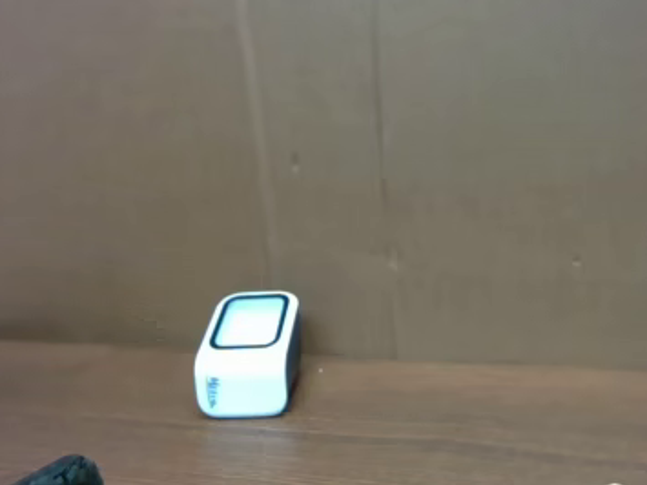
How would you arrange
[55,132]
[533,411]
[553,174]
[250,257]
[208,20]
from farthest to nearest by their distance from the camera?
1. [55,132]
2. [250,257]
3. [208,20]
4. [553,174]
5. [533,411]

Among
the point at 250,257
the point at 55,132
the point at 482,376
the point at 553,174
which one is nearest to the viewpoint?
the point at 553,174

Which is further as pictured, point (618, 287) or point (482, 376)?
point (482, 376)

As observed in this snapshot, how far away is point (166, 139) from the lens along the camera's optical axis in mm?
706

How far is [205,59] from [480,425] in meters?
0.47

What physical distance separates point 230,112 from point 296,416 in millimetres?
331

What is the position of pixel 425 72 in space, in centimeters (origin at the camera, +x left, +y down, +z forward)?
(-10.0, -16.6, 57.6)

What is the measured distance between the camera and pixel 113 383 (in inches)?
27.18

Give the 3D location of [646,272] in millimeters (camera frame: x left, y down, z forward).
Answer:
(-315, 29, 543)

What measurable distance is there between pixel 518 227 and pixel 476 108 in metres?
0.12

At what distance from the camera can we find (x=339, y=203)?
0.64 m

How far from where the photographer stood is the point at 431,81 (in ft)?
1.89

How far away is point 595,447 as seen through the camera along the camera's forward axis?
0.46 meters

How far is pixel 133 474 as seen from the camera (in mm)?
510

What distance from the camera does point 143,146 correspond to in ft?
2.37

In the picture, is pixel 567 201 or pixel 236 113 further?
pixel 236 113

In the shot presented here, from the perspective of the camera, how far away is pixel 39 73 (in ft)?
2.47

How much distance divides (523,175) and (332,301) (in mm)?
254

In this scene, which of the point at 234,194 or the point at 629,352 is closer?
the point at 629,352

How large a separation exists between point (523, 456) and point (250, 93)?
452 millimetres

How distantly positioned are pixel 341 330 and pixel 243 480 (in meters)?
0.24

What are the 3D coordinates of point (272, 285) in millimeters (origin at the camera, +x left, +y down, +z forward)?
(58, 51, 702)

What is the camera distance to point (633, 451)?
44.4cm
